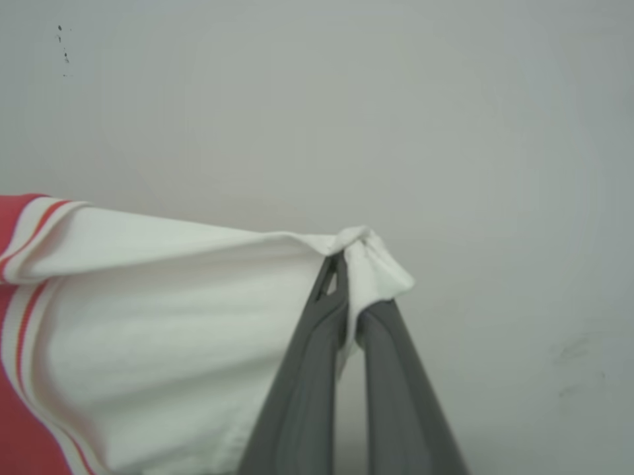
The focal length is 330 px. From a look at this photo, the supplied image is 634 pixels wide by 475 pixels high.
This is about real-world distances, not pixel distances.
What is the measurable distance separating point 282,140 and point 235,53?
0.102 m

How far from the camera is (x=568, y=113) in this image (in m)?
0.342

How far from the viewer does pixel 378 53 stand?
0.356m

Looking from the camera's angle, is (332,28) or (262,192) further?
(262,192)

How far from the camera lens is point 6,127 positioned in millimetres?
365

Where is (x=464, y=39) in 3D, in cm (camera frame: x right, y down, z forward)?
(16.6, -22.5, 34.3)

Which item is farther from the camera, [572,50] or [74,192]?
[74,192]

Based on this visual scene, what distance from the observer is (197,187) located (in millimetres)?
407

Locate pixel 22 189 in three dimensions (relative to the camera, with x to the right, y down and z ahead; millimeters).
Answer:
(-344, -57, 392)

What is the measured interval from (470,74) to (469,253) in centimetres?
21.7

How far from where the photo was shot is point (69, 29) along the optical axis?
1.118 feet

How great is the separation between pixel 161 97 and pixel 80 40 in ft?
0.313

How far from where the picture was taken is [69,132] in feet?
1.200

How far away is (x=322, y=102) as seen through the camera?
378mm

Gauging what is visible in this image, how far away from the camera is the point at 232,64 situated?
35.2 centimetres

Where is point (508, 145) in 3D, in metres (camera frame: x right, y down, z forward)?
(0.228, -0.110, 0.362)

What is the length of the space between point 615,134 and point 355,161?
30.7 centimetres

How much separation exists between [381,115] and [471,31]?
13.5cm

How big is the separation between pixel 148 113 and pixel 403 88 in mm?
285

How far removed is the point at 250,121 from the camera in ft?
1.253
